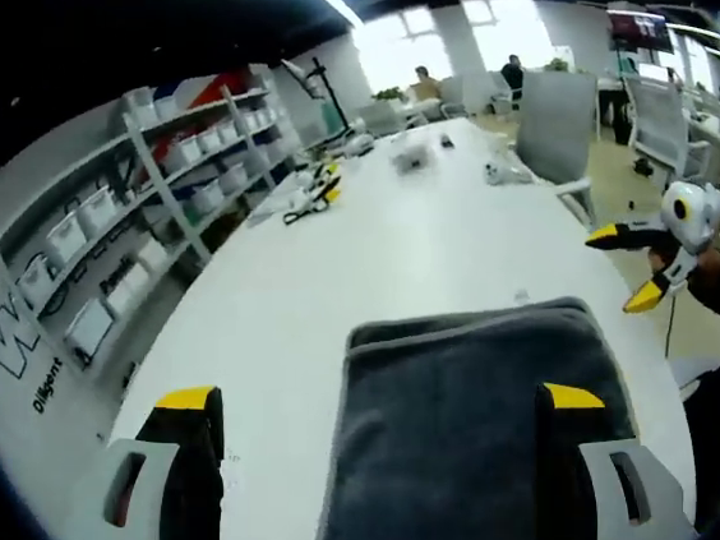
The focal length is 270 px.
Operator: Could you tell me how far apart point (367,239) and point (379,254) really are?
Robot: Roughly 3.3 inches
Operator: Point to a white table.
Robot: (383,248)
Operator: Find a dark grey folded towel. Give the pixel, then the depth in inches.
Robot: (472,438), 8.6 inches
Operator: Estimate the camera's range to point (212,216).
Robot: Roughly 90.4 inches
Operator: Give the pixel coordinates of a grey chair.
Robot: (555,125)
